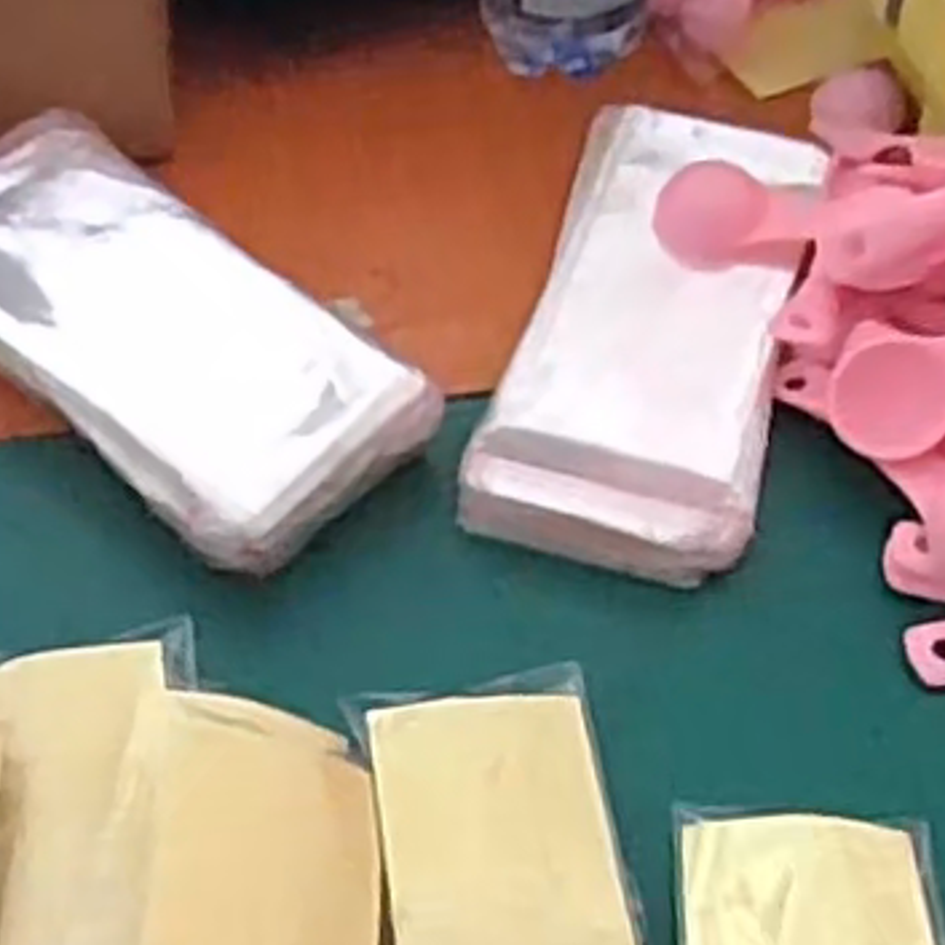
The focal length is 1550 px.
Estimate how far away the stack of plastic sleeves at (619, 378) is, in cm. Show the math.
Opposite edges: (688, 116), (592, 568)
Real size ≈ 15.5 cm
Size in the image = √((688 − 592)² + (568 − 116)²) = 462 px
Depth = focal length × real size ÷ size in the image = 1550 × 15.5 ÷ 462 = 52.0 cm
